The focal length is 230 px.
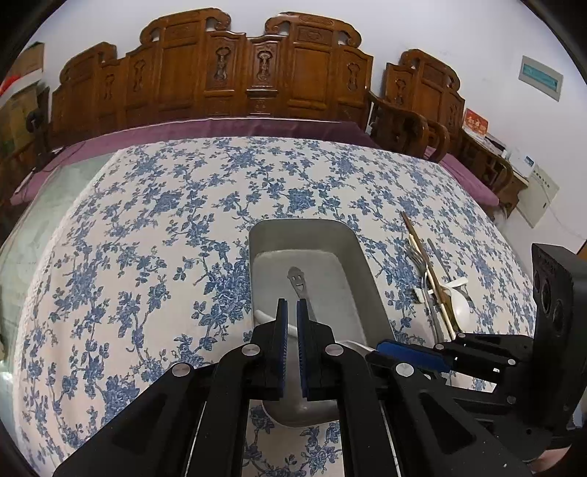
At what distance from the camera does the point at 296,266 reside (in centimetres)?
27.8

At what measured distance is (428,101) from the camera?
103.1 centimetres

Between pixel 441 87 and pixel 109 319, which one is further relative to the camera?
pixel 441 87

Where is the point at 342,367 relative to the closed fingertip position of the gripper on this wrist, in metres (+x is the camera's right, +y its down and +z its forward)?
(0.017, 0.006, -0.061)

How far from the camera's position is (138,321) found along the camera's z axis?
0.200 meters

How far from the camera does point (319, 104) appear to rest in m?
1.028

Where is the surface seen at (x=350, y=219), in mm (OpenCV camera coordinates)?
(94, -50, 360)

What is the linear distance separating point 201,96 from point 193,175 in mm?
872

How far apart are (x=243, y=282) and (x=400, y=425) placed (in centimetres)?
22.9

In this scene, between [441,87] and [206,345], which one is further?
[441,87]

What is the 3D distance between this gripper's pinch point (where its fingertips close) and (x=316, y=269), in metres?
0.152

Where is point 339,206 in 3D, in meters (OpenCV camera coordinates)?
(0.081, -0.075, 0.379)

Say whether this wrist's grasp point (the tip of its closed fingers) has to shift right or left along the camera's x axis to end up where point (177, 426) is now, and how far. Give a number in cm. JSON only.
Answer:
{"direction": "left", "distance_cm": 3.2}

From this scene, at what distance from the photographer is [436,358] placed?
0.395ft

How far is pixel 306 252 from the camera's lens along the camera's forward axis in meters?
0.295

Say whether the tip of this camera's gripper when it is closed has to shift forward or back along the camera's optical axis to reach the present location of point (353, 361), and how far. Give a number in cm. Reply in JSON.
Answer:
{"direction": "back", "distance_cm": 5.9}

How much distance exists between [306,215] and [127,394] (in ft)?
1.125

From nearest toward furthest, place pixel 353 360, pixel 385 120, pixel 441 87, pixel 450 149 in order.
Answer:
1. pixel 353 360
2. pixel 385 120
3. pixel 441 87
4. pixel 450 149

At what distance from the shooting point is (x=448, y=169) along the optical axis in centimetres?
90.1

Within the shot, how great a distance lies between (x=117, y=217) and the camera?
29.5cm

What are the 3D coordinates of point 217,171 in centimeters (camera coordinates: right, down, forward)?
(-14.8, -15.2, 40.5)

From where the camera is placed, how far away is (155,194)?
343mm

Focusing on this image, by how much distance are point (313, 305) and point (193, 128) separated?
971 mm

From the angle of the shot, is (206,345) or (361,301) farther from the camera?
(361,301)

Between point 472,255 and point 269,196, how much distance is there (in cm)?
41.8

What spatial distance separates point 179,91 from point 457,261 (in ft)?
4.402

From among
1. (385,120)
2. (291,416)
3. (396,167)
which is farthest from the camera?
(385,120)
